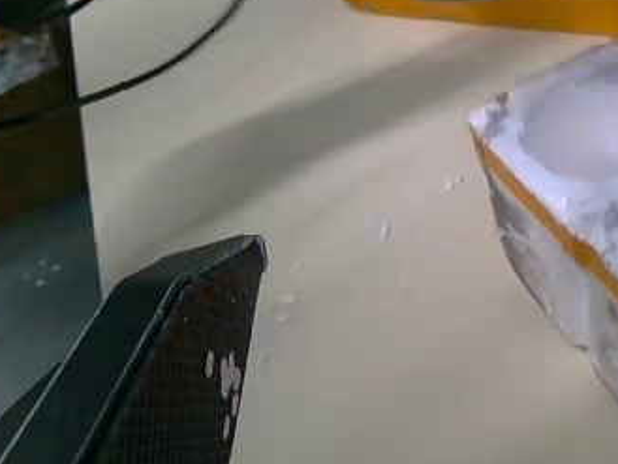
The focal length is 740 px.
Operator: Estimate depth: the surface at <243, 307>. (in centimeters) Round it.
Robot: 9 centimeters.
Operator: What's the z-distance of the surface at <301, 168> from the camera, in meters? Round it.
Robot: 0.50 meters.
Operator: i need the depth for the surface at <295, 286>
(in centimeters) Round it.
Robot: 43 centimeters.
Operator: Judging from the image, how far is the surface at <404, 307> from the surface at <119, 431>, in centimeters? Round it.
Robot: 34 centimeters.
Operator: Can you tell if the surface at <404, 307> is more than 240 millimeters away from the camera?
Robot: Yes.
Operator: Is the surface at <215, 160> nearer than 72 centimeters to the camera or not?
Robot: Yes.
